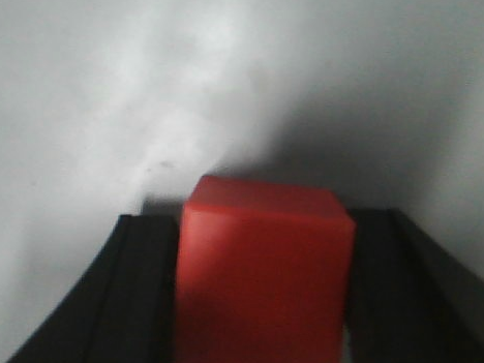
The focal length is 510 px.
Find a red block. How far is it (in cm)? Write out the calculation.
Location: (266, 247)
Edge pixels: (177, 273), (346, 290)
Span in the image = √((346 − 177)² + (290 − 273)²) = 170 px
Real span ≈ 3.2 cm
Distance = focal length × real span / span in the image = 510 × 3.2 / 170 = 9.6 cm
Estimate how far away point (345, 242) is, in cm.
9.7
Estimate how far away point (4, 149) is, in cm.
14.4
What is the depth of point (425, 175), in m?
0.137
